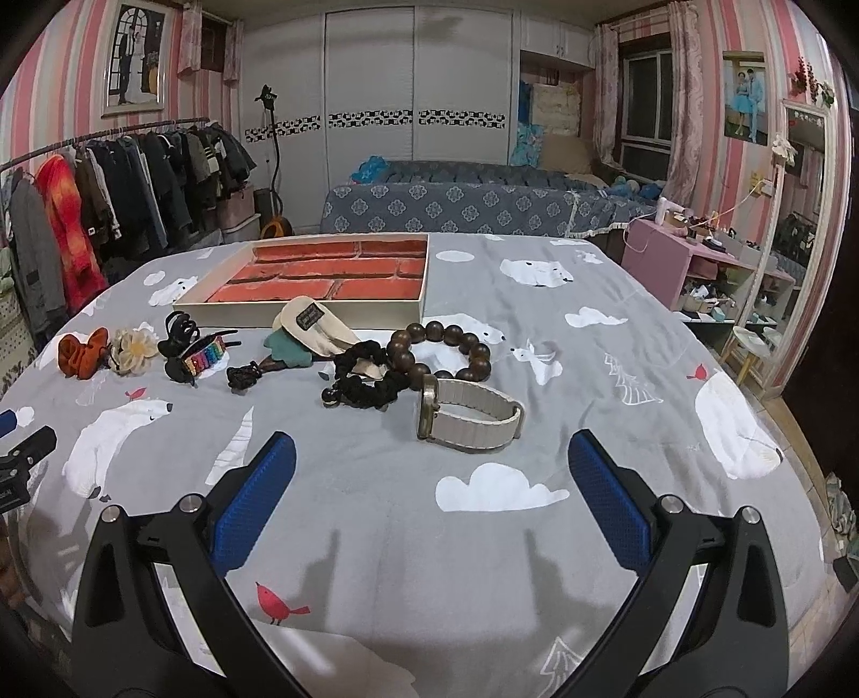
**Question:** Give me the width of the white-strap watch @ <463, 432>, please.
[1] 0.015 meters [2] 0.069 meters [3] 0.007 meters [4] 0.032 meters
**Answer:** [2] 0.069 meters

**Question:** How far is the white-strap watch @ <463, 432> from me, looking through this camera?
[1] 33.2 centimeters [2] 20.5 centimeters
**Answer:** [2] 20.5 centimeters

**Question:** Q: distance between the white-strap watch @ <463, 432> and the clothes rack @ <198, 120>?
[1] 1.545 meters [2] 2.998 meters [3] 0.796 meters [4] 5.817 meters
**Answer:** [2] 2.998 meters

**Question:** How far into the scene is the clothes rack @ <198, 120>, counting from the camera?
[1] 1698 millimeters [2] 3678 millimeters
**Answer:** [1] 1698 millimeters

